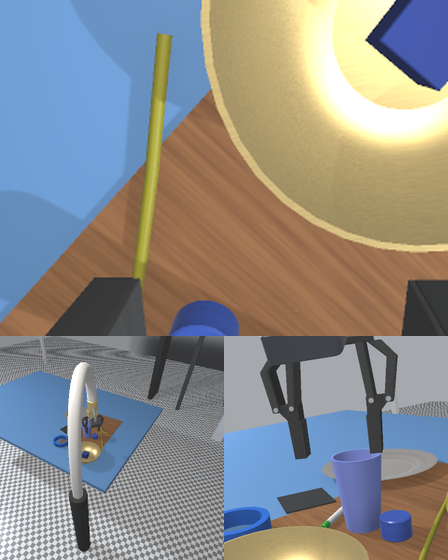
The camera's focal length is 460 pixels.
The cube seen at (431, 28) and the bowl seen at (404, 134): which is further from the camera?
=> The bowl
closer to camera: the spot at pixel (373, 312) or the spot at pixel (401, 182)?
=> The spot at pixel (401, 182)
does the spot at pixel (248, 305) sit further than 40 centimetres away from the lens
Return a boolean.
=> False
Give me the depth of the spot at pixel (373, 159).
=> 21.1 centimetres
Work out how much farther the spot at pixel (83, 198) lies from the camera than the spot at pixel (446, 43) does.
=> 7.6 centimetres
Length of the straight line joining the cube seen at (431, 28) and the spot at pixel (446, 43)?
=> 0.9 centimetres
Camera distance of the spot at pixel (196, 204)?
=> 24.1 centimetres
